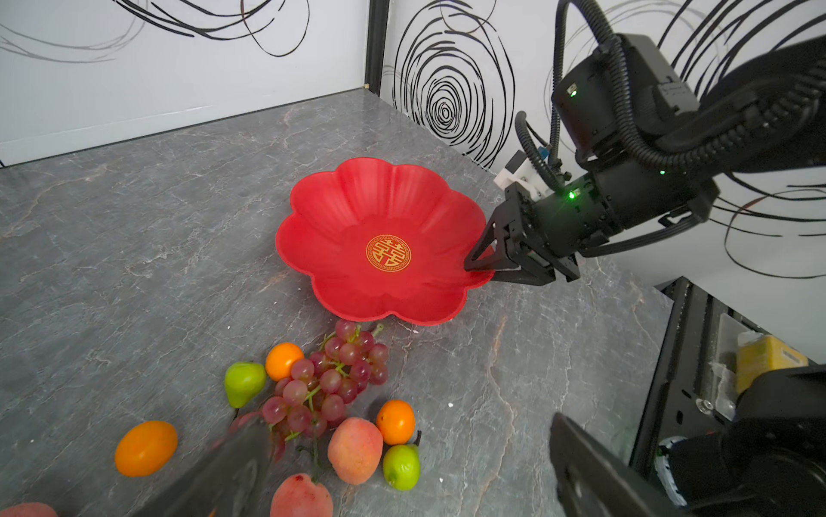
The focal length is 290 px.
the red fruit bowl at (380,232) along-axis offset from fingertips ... 31.6 cm.
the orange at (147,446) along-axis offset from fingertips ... 6.6 cm.
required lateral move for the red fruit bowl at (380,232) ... Left.
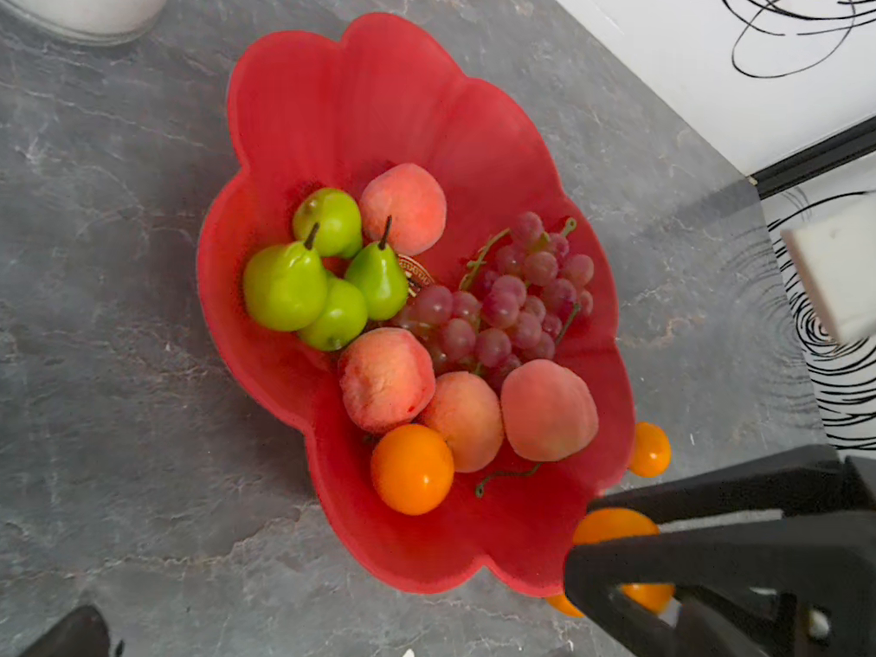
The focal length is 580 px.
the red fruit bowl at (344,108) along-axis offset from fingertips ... 23.0 cm.
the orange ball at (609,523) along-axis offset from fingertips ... 7.3 cm.
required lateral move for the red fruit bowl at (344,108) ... Left.
